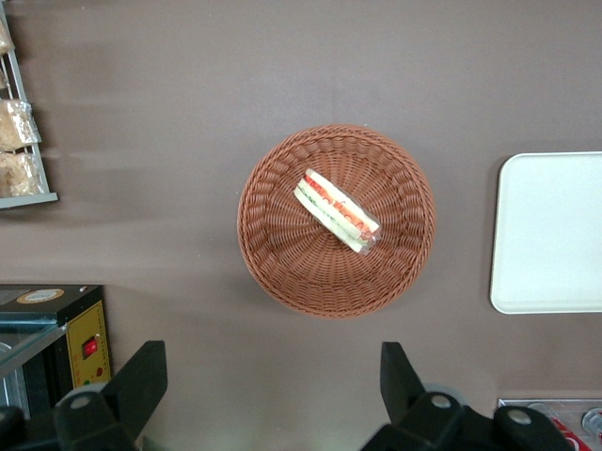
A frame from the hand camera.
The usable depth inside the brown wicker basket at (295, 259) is 47 mm.
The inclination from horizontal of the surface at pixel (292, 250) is 1 degree.
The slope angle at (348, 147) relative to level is 60 degrees.
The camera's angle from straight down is 10 degrees.
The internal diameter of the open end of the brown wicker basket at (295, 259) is 275 mm.
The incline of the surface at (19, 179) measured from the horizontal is 19 degrees.
